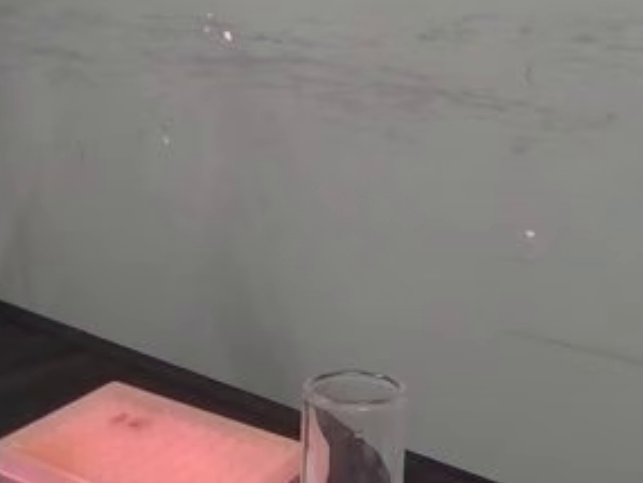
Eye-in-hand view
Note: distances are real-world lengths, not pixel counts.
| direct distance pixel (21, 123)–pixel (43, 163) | 0.058 meters |
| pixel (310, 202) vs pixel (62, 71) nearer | Pixel (310, 202) |
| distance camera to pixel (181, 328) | 1.006 meters |
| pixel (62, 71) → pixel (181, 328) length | 0.325 meters |
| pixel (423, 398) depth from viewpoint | 0.841 meters |
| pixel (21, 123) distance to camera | 1.075 meters |
